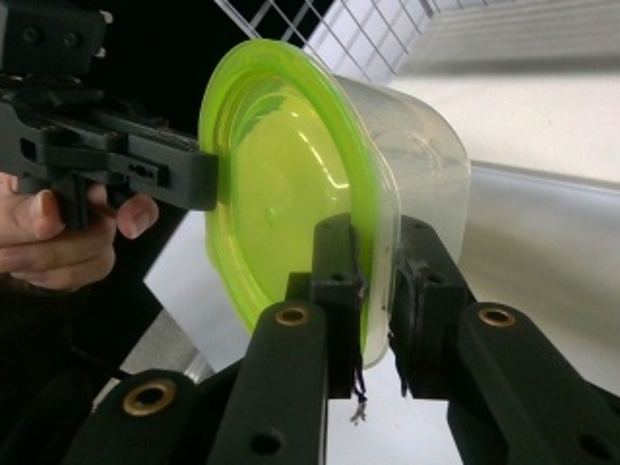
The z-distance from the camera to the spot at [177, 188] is 181 mm.
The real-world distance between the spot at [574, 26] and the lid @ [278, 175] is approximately 278 mm.
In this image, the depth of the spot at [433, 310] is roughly 72 mm.
